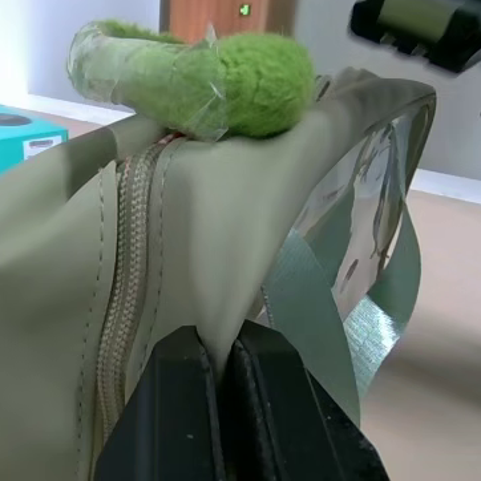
[request] Work out how far the zipper is from the camera's viewpoint.
[reply] Around 0.108 meters.
[request] Roughly how long would you say the green plush keychain is?
[reply] close to 0.061 meters
[request] I'm about to grab the green plush keychain. How wide is it?
[reply] Probably around 0.019 meters.
[request] Tell me how far into the scene the green plush keychain sits, measured from the camera.
[reply] That's 0.108 meters.
